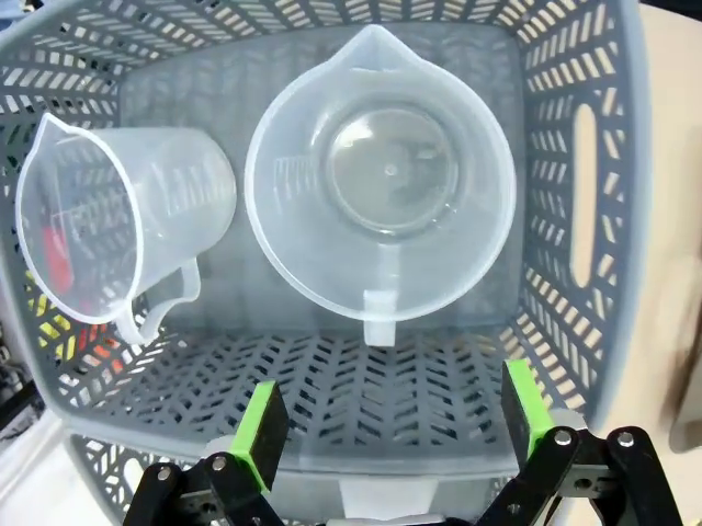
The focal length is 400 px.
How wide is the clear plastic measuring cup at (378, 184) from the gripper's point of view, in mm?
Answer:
95
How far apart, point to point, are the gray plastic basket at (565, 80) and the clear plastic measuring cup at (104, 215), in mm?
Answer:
267
